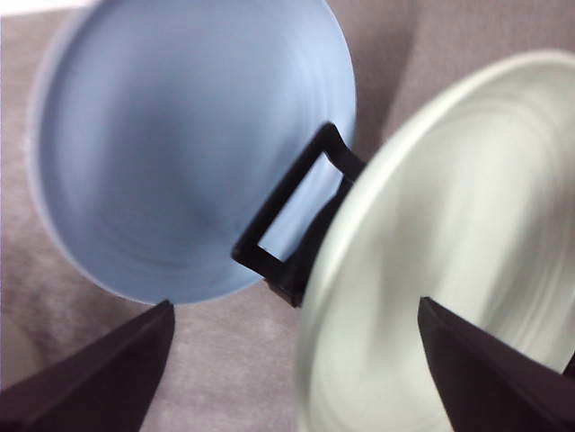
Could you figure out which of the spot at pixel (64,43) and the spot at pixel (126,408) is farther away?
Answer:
spot at pixel (64,43)
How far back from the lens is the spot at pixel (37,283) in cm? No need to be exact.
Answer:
39
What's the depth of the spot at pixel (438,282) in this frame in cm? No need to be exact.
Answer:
18
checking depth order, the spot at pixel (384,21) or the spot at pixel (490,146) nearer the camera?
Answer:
spot at pixel (490,146)
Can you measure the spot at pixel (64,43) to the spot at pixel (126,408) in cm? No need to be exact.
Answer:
14
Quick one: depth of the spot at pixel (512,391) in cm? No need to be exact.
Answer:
8
